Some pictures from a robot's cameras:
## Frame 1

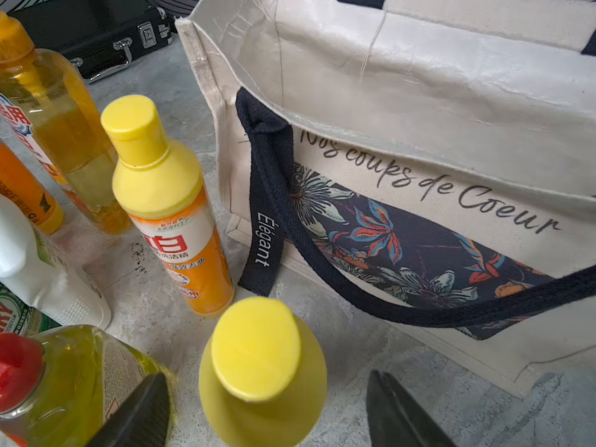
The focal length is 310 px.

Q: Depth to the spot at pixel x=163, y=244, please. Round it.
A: 20 cm
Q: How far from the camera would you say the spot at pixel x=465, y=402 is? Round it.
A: 32 cm
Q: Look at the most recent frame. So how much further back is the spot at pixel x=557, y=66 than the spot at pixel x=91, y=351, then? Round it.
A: 6 cm
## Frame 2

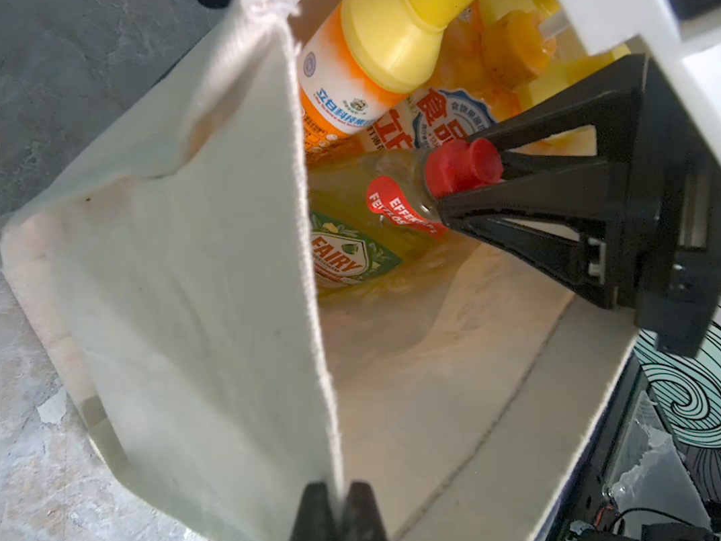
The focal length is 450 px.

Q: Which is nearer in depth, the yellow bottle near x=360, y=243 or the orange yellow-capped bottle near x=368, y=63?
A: the orange yellow-capped bottle
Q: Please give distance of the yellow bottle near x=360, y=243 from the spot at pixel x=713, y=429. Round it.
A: 71 cm
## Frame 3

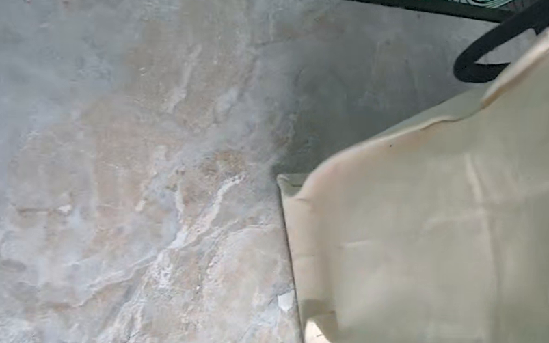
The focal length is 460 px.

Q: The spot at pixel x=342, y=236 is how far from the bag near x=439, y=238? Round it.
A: 9 cm
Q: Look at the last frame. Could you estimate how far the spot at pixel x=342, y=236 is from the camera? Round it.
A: 34 cm
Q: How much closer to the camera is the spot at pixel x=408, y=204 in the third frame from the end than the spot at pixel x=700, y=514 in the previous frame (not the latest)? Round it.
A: 50 cm
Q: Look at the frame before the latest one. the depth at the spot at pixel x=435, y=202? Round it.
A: 23 cm
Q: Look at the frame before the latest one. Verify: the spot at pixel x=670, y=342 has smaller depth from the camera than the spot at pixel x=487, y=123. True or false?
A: true
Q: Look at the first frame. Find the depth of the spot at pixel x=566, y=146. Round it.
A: 26 cm
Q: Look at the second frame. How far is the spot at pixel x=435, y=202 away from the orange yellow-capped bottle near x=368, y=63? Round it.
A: 7 cm
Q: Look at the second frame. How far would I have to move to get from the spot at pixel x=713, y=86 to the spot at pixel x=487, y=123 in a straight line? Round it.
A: 14 cm
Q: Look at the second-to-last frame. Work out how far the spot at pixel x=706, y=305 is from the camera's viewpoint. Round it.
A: 16 cm
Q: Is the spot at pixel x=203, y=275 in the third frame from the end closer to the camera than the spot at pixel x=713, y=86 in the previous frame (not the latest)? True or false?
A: false
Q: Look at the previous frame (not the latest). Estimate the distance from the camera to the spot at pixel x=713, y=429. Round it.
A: 71 cm
